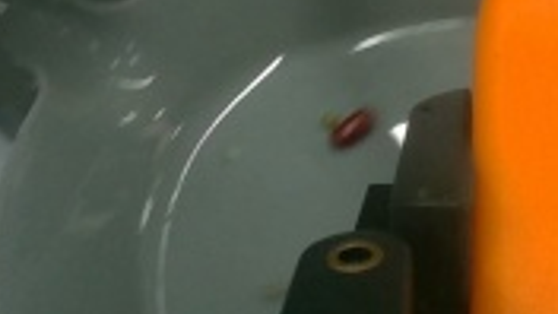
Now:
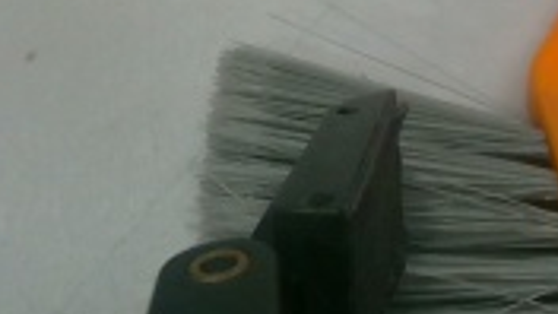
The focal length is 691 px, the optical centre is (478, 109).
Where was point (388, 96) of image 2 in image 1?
moved
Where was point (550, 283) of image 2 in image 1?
out of view
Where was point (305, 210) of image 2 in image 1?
on the gripper
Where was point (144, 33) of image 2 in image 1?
out of view
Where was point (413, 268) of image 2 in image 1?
out of view
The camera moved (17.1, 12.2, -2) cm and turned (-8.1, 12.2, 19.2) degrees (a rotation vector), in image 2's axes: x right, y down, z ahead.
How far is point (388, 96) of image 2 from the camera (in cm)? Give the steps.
In image 1: it moved, so can't triangulate
Estimated depth ≈ 10.2 cm
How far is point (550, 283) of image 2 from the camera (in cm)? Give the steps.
In image 1: out of view, so can't triangulate
Estimated depth ≈ 10.0 cm
